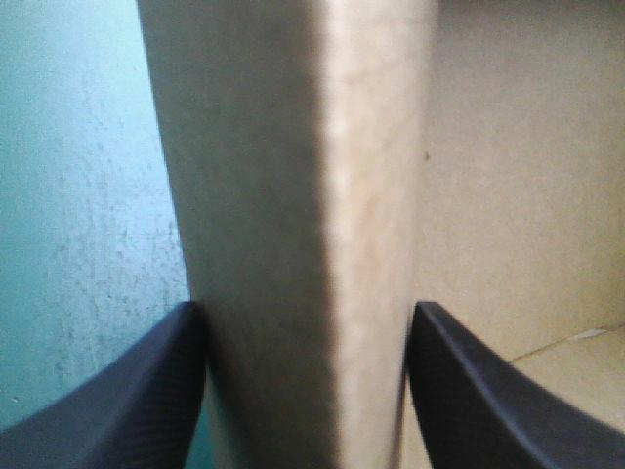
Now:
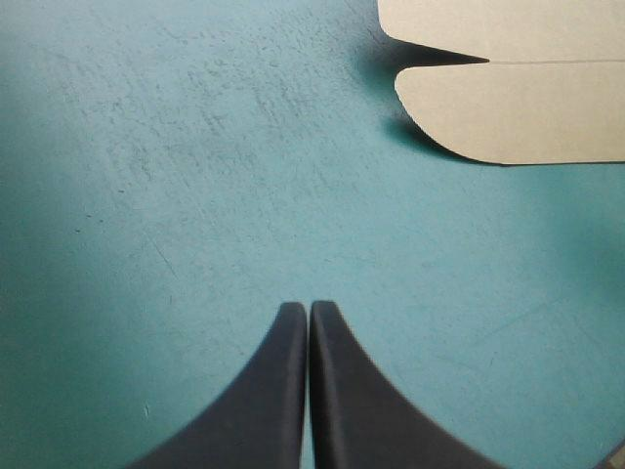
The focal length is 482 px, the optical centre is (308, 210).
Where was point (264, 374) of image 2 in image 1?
on the gripper
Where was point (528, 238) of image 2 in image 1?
out of view
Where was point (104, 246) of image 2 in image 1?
out of view
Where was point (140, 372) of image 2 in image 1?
out of view
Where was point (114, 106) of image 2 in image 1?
[55, 260]
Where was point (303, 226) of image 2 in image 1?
out of view
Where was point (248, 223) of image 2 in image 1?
out of view
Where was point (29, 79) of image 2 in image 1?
out of view
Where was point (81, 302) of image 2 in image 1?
out of view
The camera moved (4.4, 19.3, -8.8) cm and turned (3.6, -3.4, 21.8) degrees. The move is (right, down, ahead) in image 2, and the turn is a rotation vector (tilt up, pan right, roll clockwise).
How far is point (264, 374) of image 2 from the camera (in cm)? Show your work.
In image 1: it moves with the camera, so can't triangulate
Depth by eye: about 8.2 cm
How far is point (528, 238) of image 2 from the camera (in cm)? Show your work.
In image 1: out of view, so can't triangulate
Depth by eye: about 37.9 cm
